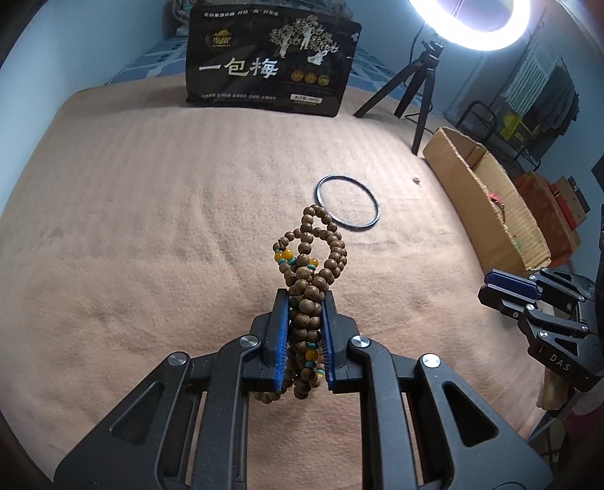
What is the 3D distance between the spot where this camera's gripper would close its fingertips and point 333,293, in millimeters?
55

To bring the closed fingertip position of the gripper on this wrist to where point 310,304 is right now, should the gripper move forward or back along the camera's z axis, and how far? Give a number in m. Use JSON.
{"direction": "back", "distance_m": 0.027}

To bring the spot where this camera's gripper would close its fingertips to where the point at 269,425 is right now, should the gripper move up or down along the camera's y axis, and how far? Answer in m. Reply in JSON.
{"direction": "down", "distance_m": 0.090}

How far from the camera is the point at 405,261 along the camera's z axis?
214 mm

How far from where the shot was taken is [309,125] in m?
0.30

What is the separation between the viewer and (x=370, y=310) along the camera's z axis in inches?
7.02

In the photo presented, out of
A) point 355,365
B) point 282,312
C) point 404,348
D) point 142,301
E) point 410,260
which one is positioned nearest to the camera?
point 355,365

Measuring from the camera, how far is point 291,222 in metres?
0.20

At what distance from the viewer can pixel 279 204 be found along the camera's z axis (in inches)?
8.39

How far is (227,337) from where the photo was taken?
0.14 meters

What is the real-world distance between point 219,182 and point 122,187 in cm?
10.5

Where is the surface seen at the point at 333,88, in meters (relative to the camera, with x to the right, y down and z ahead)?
(0.046, -0.226, 0.296)

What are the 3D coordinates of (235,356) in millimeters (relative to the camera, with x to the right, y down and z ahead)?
(-23, 41, 71)

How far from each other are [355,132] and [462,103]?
220.8 centimetres

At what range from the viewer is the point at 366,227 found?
225 millimetres

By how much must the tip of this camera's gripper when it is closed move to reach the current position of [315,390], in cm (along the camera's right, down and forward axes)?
(0.9, 7.1, 0.6)

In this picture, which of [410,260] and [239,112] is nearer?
[410,260]

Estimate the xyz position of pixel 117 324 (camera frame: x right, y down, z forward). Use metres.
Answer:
(-0.136, 0.063, 0.121)

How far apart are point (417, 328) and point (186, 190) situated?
24.6 centimetres

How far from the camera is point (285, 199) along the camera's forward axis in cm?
21.8

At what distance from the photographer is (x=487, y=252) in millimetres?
229

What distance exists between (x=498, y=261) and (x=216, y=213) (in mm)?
321

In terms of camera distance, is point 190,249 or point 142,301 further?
point 190,249

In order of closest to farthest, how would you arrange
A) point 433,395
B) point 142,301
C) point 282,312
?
point 433,395, point 282,312, point 142,301

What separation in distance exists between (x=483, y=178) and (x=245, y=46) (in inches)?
19.13

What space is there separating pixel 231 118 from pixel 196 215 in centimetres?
16.5

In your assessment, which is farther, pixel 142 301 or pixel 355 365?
pixel 142 301
